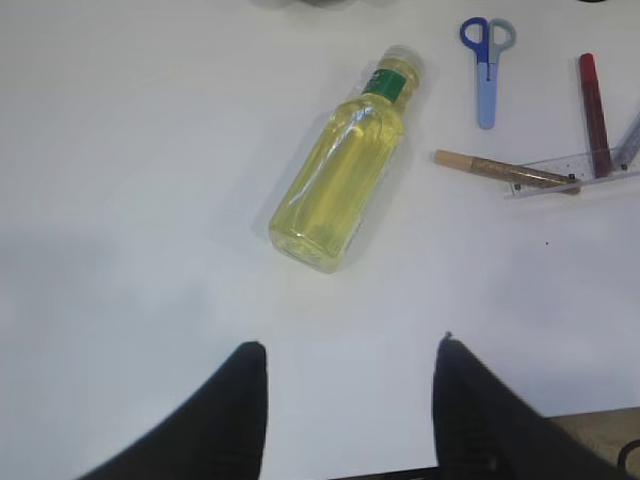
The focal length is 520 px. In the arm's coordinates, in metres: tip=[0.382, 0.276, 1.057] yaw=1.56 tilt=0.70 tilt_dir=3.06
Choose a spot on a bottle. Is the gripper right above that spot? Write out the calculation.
Bottle: pixel (344, 164)
Spot straight below the gripper: (320, 406)
Error right in the image ≈ 0.012 m
Error up in the image ≈ 0.177 m
Image right, in the arm's axes = (cos(yaw), sin(yaw)) = (cos(1.56), sin(1.56)) = (0.011, 1.000)
Image up, in the arm's axes = (-sin(yaw), cos(yaw)) = (-1.000, 0.011)
Move = error right × image right + error up × image up = 0.012 × (0.011, 1.000) + 0.177 × (-1.000, 0.011) = (-0.177, 0.014) m
Goal = tip + move = (0.382, 0.276) + (-0.177, 0.014) = (0.205, 0.290) m
Distance to move = √((-0.177)² + 0.014²) = 0.178 m
Lined up (within 0.02 m)? 0.178 ≥ 0.02, so no
